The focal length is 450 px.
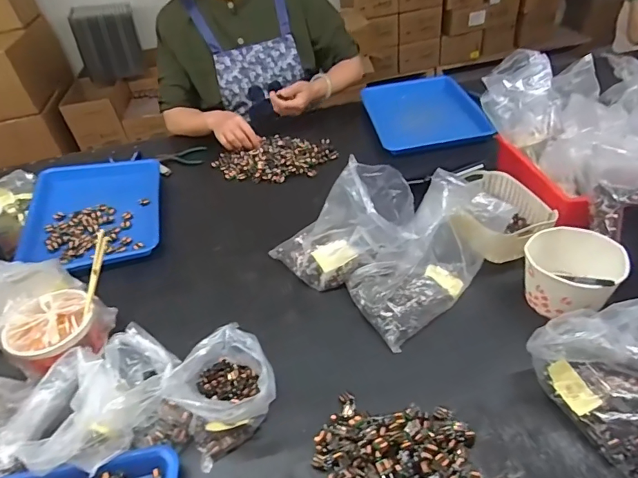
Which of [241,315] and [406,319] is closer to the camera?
[406,319]

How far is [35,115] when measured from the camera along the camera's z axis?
1996 millimetres

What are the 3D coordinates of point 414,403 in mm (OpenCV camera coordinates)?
(115, 197, 532)

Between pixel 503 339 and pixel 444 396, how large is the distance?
0.14 meters

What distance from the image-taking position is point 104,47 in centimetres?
218.7

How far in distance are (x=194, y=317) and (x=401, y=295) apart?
324 millimetres

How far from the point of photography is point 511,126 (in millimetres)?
799

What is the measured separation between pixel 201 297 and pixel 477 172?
0.51 metres

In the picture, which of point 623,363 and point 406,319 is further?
point 406,319

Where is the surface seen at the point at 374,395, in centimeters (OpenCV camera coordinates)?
(6.9, 19.6, 55.5)

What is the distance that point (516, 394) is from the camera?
1.741 feet

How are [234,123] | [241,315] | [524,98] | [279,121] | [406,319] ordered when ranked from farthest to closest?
[279,121]
[234,123]
[524,98]
[241,315]
[406,319]

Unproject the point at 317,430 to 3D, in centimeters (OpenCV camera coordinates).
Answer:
(-0.2, 22.8, 52.7)

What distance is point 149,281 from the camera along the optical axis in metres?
0.76

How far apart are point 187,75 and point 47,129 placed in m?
1.32

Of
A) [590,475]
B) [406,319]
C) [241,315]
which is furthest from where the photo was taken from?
[241,315]

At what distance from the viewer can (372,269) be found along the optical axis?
2.249 feet

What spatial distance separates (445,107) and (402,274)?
602 mm

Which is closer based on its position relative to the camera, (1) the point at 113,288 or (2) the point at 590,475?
(2) the point at 590,475

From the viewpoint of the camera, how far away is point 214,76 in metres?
1.09

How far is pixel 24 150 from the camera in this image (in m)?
2.06

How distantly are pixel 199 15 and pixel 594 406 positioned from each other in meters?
1.08

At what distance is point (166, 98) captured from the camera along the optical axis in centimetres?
113.9
